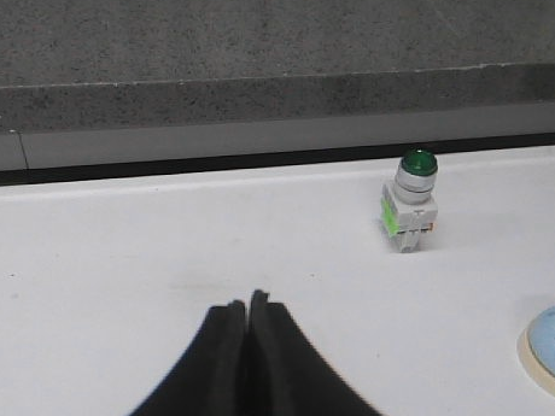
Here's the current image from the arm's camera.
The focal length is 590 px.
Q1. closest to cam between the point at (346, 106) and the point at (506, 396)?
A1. the point at (506, 396)

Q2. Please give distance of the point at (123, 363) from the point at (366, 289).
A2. 17.9 centimeters

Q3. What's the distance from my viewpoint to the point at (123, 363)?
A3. 37.7 centimeters

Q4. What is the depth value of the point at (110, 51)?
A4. 46.5 centimeters

